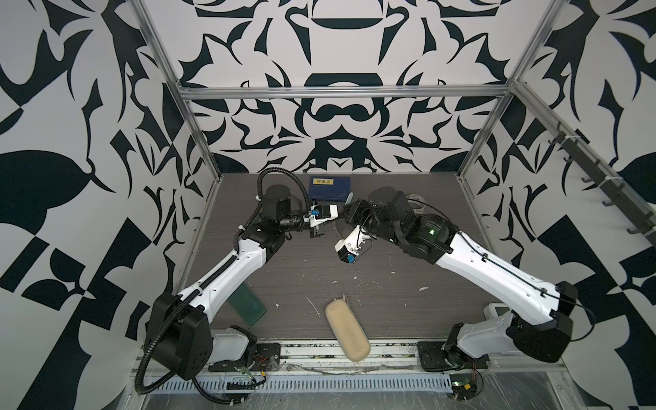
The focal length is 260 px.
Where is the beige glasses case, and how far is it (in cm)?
(347, 329), 76.6 cm
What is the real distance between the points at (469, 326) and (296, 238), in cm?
48.8
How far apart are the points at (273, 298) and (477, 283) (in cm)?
63.8
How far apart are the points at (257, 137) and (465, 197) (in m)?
0.968
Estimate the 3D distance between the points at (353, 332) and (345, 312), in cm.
6.5
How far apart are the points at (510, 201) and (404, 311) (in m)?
0.568
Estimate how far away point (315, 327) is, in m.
0.812
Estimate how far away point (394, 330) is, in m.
0.810
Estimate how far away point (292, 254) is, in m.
0.998
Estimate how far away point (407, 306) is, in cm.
85.1
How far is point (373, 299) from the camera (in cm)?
86.3
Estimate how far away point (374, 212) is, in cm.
50.2
